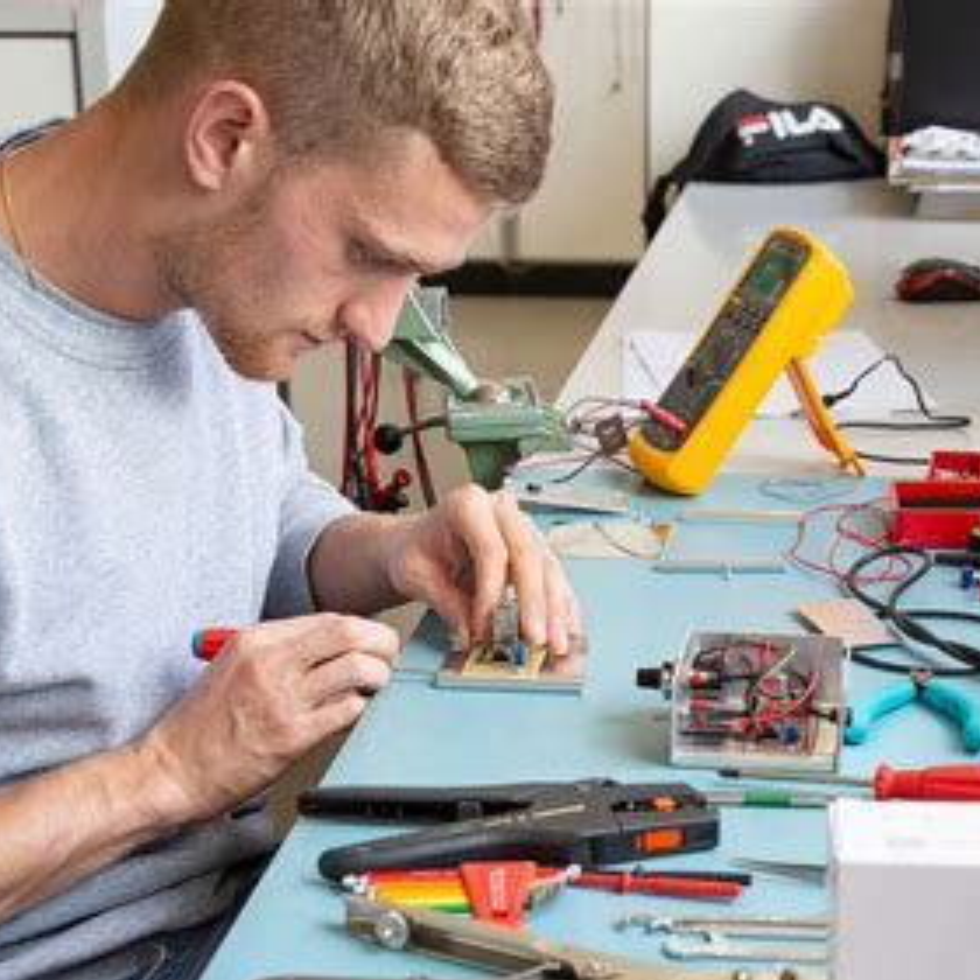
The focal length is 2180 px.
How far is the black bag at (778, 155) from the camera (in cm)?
321.3
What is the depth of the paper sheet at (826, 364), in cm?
222.1
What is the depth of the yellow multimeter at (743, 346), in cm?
185.3
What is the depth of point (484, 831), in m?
1.214
